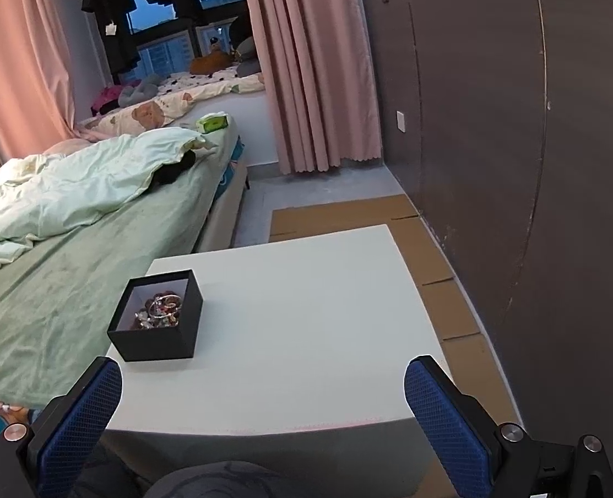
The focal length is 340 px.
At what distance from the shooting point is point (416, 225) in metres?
1.433

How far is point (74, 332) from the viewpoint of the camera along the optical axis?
464mm

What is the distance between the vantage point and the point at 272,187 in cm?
200.3

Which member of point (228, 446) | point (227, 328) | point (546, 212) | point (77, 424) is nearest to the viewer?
point (77, 424)

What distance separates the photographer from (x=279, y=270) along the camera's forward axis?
54.3 cm

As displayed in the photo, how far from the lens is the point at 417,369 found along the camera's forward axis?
0.341 feet

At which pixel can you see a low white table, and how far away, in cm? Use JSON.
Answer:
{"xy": [301, 320], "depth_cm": 44.3}

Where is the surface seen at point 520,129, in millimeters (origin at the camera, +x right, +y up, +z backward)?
(481, 264, -608)

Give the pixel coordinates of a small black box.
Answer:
[158, 323]

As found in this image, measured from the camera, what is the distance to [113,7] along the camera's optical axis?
65.75 inches

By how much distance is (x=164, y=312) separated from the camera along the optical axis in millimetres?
437

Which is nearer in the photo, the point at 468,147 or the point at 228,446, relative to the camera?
the point at 228,446

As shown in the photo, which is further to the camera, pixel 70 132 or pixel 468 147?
pixel 70 132

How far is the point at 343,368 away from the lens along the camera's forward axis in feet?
1.199

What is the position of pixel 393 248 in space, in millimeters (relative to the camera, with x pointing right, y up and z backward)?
(142, 1, -540)

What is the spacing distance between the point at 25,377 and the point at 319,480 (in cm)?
48.5

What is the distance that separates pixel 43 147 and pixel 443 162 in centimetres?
244.8

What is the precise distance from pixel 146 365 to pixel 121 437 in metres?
0.108

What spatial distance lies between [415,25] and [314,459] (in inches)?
52.05
